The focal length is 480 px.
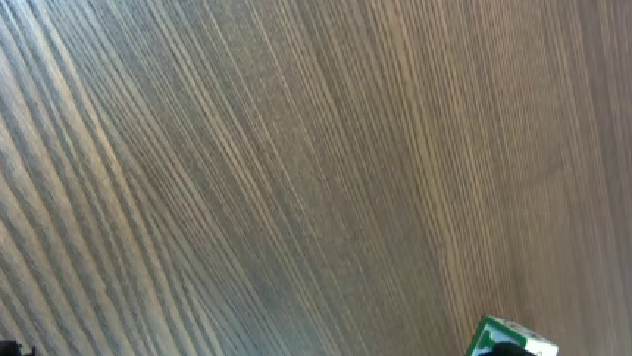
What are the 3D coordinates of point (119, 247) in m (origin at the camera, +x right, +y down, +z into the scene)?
(-0.075, 0.026, 0.173)

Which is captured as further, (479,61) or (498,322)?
(498,322)

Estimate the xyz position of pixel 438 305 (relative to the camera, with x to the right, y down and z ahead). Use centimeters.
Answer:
(6.6, 6.9, 26.6)

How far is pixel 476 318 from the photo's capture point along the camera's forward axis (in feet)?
0.931

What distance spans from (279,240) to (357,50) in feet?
0.289

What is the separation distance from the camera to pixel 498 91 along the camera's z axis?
10.10 inches

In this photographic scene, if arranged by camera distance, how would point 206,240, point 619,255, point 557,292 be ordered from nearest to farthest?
point 206,240, point 557,292, point 619,255

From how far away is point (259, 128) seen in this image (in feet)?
0.633

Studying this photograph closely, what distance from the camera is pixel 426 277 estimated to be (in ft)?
0.845

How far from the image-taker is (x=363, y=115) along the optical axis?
0.217 metres

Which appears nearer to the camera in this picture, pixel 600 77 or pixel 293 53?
pixel 293 53

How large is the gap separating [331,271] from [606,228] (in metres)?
0.209

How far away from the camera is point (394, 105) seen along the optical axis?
0.225 meters

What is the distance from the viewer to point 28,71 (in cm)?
14.8

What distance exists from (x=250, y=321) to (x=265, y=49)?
11.6cm

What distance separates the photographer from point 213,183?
187 mm

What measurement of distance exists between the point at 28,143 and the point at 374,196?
0.147 metres

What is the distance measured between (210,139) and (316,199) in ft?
0.185

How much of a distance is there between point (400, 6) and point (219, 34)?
8.4 centimetres

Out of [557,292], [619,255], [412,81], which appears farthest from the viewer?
[619,255]

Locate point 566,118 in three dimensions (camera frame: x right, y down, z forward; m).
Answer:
(0.140, -0.033, 0.287)

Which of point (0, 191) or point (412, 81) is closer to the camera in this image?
point (0, 191)

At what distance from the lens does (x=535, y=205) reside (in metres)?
0.289
